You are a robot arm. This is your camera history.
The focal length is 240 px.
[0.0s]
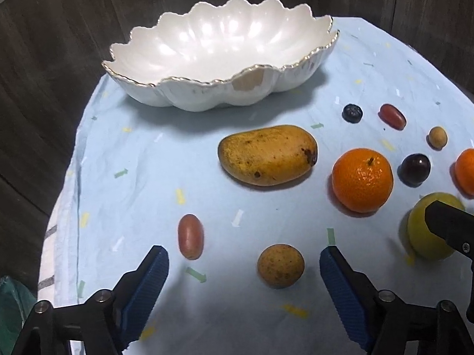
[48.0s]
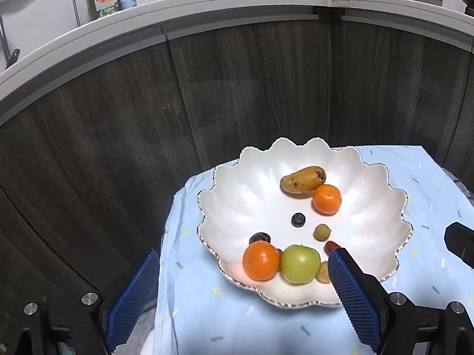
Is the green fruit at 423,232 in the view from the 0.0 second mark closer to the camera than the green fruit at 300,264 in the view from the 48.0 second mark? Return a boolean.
true
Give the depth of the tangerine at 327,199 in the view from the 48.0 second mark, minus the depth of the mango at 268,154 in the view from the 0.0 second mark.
165 mm
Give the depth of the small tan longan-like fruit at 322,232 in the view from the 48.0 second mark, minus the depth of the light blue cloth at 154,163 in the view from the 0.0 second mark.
101 mm
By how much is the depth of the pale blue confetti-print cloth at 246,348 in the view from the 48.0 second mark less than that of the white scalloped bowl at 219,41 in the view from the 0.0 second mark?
102 mm
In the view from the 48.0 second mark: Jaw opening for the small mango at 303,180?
approximately 36 mm
